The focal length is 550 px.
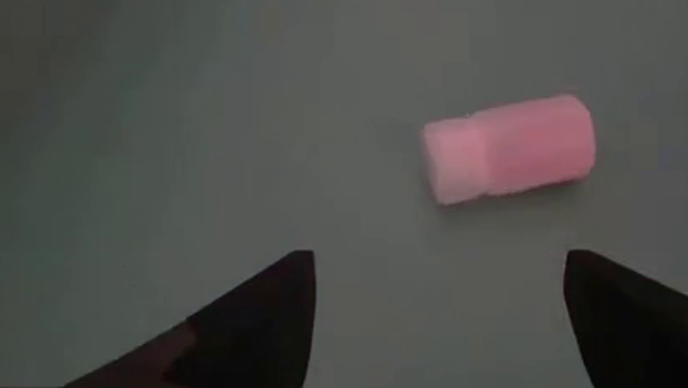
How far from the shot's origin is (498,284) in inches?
8.06

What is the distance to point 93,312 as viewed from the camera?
21.7cm

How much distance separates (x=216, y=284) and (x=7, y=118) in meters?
0.133

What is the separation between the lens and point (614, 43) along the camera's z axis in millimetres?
248

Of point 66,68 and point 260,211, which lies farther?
point 66,68

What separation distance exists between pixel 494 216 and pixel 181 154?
0.449ft

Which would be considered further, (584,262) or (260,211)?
(260,211)

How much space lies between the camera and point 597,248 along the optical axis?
0.206 m

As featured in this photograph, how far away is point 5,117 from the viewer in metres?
0.263

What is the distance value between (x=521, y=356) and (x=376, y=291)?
5.8 centimetres

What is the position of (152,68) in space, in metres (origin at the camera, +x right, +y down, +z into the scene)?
(-0.090, -0.060, 0.267)

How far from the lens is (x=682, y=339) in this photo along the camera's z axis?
0.067m

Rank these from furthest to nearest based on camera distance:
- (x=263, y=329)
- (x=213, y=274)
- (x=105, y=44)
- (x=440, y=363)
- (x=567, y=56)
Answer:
(x=105, y=44) → (x=567, y=56) → (x=213, y=274) → (x=440, y=363) → (x=263, y=329)

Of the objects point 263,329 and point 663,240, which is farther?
point 663,240

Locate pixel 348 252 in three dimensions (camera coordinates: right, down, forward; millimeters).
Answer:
(2, 23, 217)

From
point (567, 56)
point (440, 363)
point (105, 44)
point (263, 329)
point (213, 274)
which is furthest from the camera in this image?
point (105, 44)

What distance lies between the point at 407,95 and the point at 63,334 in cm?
16.8

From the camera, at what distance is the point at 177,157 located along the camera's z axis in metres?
0.244

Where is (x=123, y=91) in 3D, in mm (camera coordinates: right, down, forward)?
(-102, -48, 262)

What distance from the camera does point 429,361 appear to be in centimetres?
19.5

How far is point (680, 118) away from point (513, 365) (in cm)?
13.4

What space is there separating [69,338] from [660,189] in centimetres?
23.9

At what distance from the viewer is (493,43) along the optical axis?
0.254 meters
